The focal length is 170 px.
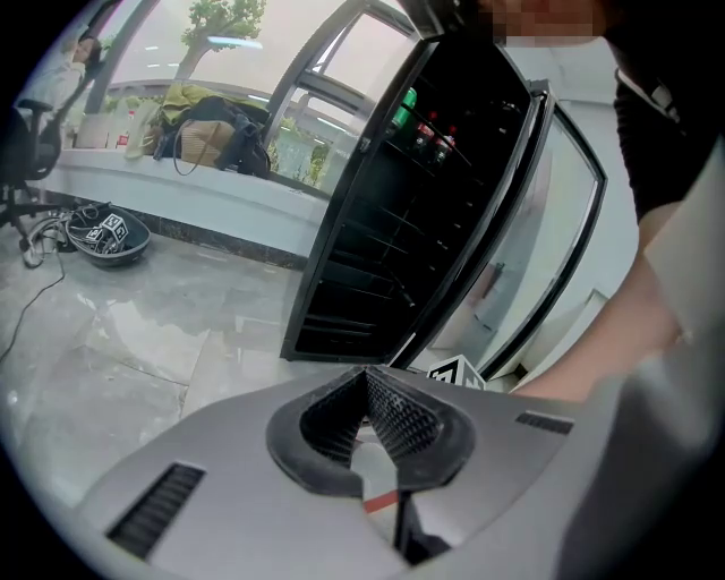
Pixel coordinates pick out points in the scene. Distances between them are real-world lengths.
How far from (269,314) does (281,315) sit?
4.7cm

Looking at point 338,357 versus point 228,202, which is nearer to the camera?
point 338,357

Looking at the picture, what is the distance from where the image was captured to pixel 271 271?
81.0 centimetres

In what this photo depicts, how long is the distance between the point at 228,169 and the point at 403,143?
804 mm

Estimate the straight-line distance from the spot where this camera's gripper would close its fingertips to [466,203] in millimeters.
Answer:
504

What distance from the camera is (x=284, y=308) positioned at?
65.0 cm

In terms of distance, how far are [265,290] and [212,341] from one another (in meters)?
0.326

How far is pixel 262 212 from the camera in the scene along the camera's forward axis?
0.708m

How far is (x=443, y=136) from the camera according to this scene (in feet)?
1.297

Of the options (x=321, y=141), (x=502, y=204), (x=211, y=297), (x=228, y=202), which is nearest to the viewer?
(x=502, y=204)

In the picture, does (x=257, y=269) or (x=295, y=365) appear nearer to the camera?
(x=295, y=365)

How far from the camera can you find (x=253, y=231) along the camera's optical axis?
0.738 meters

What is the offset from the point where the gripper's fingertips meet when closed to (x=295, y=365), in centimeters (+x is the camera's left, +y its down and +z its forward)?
(21.4, 18.0, 35.8)

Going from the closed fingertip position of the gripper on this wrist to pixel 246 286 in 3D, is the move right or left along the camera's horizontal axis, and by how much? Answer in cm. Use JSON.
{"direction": "left", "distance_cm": 50.3}

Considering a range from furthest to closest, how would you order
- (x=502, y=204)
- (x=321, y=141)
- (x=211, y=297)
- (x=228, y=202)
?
1. (x=321, y=141)
2. (x=228, y=202)
3. (x=211, y=297)
4. (x=502, y=204)

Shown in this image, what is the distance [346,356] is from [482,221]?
561 mm

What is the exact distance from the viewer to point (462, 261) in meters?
0.429

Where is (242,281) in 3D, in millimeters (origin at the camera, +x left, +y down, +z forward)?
(521, -27, 652)

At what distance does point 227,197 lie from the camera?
61.4cm

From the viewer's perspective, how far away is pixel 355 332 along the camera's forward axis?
1.820 feet

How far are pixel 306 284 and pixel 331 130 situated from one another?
1.035 meters

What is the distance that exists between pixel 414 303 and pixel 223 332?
60.0 centimetres

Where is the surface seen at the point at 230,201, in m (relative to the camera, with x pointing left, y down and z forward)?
(0.619, -0.405, 0.628)

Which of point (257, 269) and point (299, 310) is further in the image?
point (257, 269)

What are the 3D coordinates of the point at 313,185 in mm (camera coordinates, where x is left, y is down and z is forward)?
(310, -634, 941)

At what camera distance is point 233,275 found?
653 millimetres

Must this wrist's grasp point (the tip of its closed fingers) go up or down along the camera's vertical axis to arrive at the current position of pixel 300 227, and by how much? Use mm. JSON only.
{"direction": "up", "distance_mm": 356}
